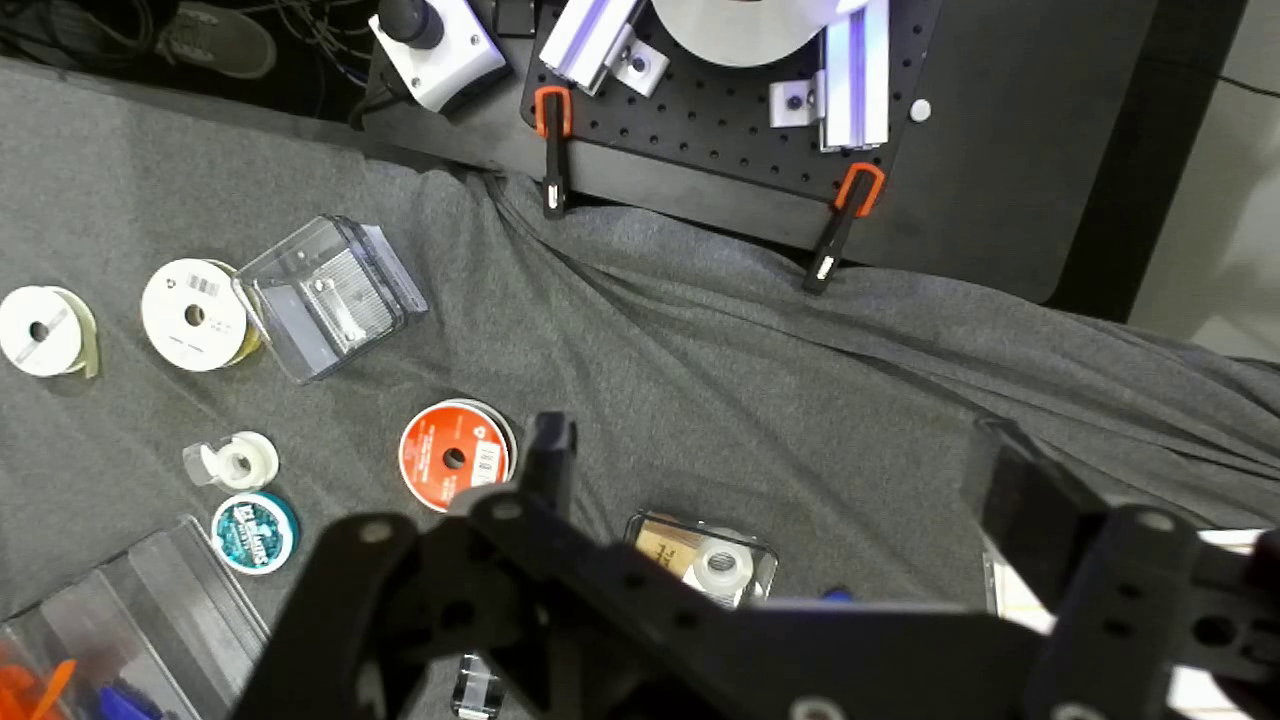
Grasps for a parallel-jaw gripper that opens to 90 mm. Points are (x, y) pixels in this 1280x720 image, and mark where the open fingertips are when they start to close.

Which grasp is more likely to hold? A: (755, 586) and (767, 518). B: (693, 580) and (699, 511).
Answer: B

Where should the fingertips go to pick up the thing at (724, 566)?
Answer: [[687, 576], [709, 515]]

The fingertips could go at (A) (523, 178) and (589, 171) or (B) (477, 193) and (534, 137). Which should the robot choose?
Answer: A

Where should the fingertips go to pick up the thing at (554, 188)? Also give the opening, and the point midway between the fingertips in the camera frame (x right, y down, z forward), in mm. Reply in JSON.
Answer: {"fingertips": [[532, 150], [578, 150]], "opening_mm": 39, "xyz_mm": [-71, -179, 613]}

